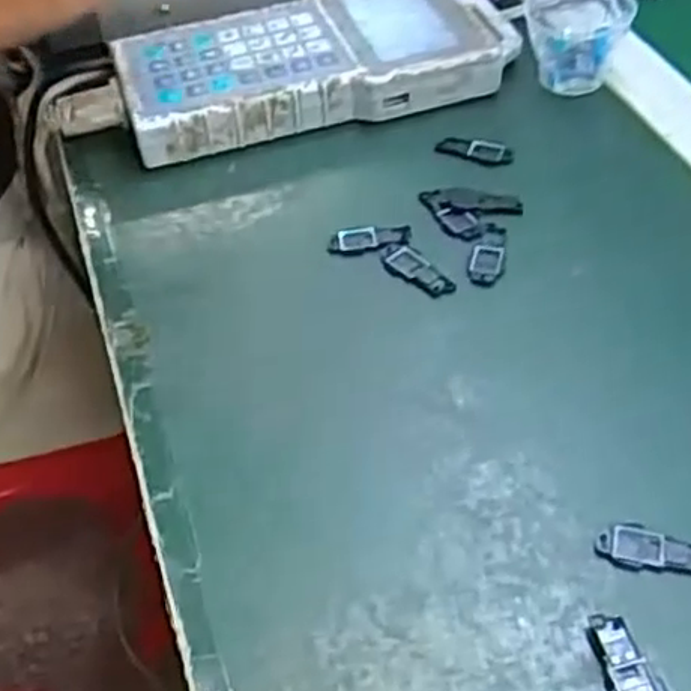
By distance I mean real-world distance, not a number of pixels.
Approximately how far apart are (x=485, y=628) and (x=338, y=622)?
0.050 m

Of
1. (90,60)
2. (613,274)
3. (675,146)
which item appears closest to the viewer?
(613,274)

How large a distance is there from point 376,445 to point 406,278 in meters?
0.094

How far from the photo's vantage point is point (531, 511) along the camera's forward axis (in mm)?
355

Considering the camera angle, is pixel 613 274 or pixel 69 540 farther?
pixel 69 540

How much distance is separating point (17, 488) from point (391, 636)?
54.9 cm

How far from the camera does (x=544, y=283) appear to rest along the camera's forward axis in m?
0.431

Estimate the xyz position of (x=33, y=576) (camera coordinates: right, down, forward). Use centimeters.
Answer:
(-37.1, 27.4, 112.9)

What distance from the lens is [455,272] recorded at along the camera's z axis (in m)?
0.440

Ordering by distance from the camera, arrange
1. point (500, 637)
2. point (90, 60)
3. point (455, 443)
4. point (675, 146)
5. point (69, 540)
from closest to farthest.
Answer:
point (500, 637) → point (455, 443) → point (675, 146) → point (90, 60) → point (69, 540)

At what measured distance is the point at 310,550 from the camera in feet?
1.157

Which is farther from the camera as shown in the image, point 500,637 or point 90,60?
point 90,60

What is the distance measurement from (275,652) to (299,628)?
0.012 metres

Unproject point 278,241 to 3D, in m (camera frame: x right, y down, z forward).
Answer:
(-0.033, -0.051, 0.463)

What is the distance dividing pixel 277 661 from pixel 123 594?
0.857 meters

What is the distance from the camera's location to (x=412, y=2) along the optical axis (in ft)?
1.784

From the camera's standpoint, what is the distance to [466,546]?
0.348 metres

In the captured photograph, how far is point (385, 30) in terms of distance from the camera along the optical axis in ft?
1.749

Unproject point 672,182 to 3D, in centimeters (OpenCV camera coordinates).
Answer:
(16.2, -8.1, 47.5)

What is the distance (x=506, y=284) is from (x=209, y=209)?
6.01 inches

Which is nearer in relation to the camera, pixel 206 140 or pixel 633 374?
pixel 633 374

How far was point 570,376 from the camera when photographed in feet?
1.298

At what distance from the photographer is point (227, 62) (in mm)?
518
